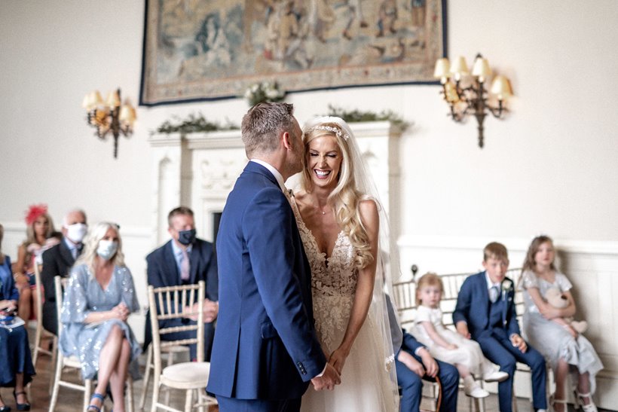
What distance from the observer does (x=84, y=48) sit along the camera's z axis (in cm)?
935

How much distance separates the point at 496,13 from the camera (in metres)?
6.41

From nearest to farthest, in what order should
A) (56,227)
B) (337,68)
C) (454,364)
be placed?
(454,364) < (337,68) < (56,227)

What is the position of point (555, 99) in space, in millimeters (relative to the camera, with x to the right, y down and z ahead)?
(2154, -930, 6129)

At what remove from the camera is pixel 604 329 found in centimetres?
588

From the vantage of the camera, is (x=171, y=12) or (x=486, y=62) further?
(x=171, y=12)

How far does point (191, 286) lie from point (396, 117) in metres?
2.79

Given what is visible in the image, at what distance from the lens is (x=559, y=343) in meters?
5.50

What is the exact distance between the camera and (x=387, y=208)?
21.9 ft

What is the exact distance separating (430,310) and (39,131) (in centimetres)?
698

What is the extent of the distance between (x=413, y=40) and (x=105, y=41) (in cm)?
438

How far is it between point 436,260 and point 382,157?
43.3 inches

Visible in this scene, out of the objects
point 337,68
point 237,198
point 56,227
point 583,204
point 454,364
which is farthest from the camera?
point 56,227

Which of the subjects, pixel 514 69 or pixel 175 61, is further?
pixel 175 61

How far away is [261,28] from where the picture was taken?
7773 mm

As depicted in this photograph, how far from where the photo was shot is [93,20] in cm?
927

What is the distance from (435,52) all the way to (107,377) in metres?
4.15

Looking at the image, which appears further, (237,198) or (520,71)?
(520,71)

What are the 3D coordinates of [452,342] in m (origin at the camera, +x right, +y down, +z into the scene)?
(1.00, 0.95, 4.87)

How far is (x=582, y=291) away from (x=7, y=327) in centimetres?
467

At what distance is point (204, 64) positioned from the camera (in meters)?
8.18

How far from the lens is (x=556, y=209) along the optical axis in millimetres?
6113

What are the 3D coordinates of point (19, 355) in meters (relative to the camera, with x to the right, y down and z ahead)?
(-2.25, 1.16, 5.44)
